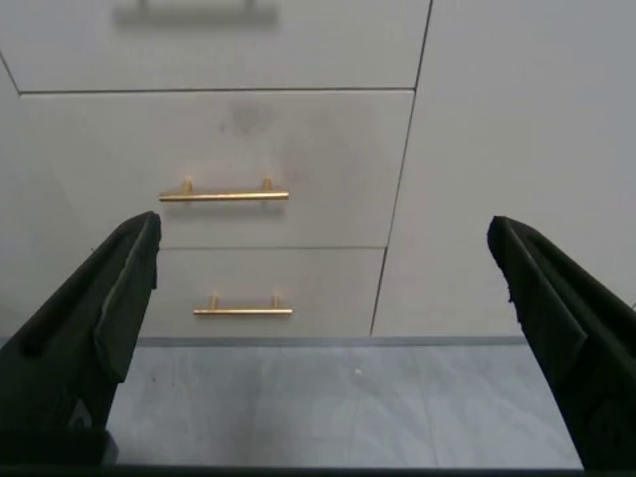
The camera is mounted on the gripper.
What is the depth value of the spot at pixel (x=119, y=166)? Give it in centimetres. Leave out the unit. 49.8
Where along the depth axis is the spot at pixel (x=31, y=353), counting from the camera? Give it in centimetres. Leave out the unit. 9.4
Compute the depth of the spot at pixel (x=318, y=199) in camera coordinates. Give it in centimetres. Leave out the unit. 55.1
Length of the straight line joining the spot at pixel (x=335, y=213) and the spot at pixel (x=318, y=199)? Give it in centimetres. Leave out the unit. 3.5
depth of the spot at pixel (x=456, y=168) relative to the spot at pixel (x=9, y=358), how much more
Give it in centimetres. Leave out the unit. 43.6
What depth would a depth sensor at the camera report for the spot at pixel (x=335, y=213)? Give it in centimetres. Leave out the unit. 57.1
